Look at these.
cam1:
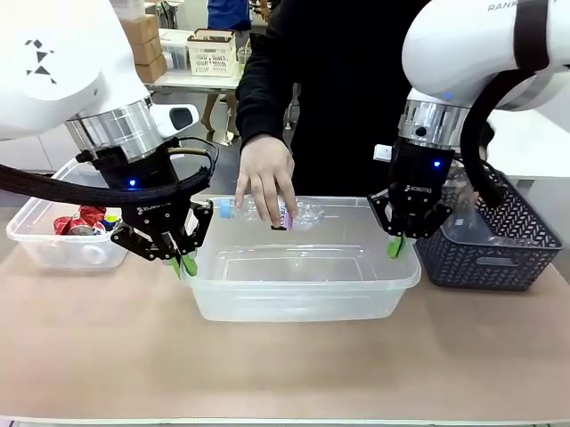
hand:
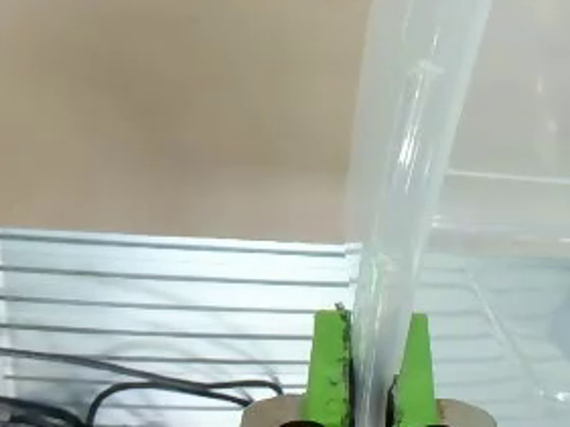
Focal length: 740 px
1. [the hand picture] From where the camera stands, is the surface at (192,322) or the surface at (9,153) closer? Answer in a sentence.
The surface at (9,153) is the nearer one.
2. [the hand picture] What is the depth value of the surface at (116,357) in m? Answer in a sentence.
I'd estimate 0.598 meters.
